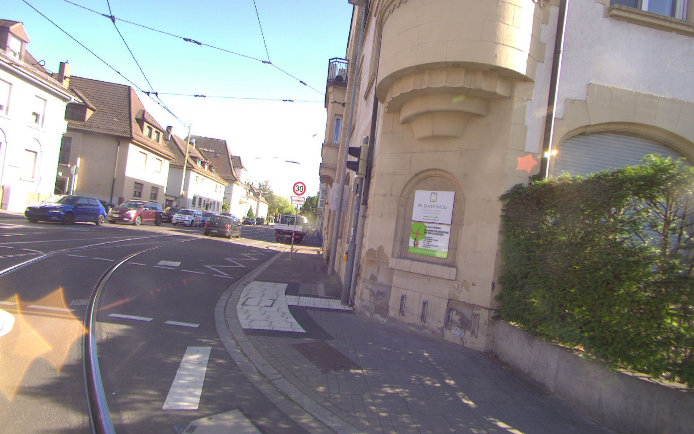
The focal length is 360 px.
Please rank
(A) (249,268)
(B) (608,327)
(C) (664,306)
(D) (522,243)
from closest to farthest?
(C) (664,306) → (B) (608,327) → (D) (522,243) → (A) (249,268)

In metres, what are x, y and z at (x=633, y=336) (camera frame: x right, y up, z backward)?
(2.52, -0.93, -3.15)

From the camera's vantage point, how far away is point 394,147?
247 inches

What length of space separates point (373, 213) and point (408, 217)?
673 millimetres

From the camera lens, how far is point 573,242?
376 cm

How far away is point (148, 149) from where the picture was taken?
118 feet

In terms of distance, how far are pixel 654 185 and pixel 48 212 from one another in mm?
20742

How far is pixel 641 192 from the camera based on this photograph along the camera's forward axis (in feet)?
11.1

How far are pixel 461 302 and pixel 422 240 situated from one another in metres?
1.17

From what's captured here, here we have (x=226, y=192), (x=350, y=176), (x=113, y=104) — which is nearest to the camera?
(x=350, y=176)

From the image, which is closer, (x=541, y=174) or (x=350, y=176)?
(x=541, y=174)

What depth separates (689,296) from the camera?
2958 mm

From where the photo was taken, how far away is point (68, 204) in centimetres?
1723

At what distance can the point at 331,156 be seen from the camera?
52.7ft

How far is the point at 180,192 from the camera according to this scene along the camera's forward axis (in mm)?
45313

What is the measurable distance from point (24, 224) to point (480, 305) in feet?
61.2

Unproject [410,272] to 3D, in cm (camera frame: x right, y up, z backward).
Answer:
(102, -73, -589)

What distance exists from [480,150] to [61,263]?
858 centimetres

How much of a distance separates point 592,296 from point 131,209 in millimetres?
25438

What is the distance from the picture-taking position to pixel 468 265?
5334mm

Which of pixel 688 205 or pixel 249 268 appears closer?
pixel 688 205

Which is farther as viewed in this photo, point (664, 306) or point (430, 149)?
point (430, 149)

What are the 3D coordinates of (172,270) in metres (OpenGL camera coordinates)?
(-4.29, -1.02, -8.68)
